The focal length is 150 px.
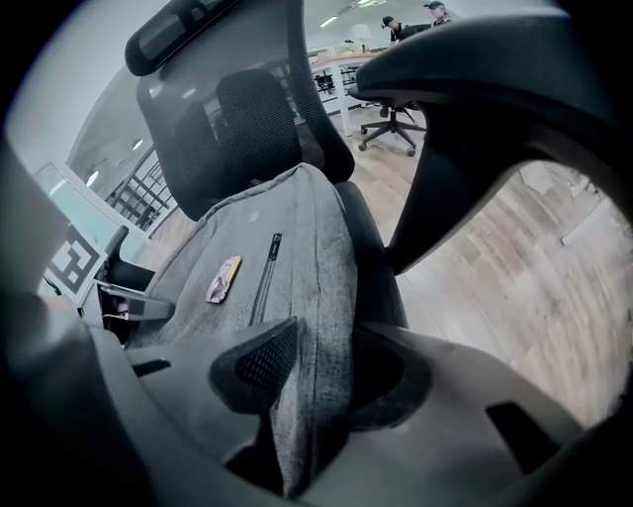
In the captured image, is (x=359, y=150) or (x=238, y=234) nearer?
(x=238, y=234)

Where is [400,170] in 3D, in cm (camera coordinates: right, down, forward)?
(52.8, -52.0, 84.1)

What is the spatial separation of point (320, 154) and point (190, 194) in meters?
0.35

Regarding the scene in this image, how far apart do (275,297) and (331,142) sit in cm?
27.5

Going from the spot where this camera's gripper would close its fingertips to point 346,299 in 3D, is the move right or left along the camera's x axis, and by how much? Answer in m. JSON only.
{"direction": "right", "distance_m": 0.028}

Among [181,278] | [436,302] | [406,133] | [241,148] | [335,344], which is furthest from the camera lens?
[406,133]

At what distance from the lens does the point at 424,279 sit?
52.7cm

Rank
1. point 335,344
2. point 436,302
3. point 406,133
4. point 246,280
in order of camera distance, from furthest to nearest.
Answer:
point 406,133, point 436,302, point 246,280, point 335,344

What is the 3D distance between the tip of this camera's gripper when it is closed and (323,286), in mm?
29

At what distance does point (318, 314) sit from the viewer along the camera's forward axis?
109mm

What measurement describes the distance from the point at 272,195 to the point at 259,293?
0.17m

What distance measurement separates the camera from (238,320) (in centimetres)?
13.7

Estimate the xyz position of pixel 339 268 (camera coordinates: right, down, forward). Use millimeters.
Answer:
(17, 15, 123)

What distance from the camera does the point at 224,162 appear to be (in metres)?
0.27

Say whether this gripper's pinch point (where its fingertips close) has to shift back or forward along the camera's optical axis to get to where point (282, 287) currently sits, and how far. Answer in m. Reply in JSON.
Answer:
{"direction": "forward", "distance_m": 0.034}

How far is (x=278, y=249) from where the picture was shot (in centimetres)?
16.4

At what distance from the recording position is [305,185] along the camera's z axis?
18.6cm

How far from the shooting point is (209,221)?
281 millimetres

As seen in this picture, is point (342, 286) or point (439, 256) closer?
point (342, 286)

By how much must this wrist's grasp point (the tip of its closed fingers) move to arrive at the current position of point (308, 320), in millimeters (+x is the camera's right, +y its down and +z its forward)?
(-1, 1, 3)

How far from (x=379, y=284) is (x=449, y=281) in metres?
0.58

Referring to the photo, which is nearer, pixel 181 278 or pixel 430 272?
pixel 181 278

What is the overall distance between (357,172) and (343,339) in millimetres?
1048

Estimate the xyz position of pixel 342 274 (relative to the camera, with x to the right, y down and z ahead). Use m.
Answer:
(0.019, 0.020, 0.121)

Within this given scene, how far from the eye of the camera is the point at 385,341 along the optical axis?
0.07 m

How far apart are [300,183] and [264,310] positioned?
16.6 centimetres

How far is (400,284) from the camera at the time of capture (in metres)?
0.55
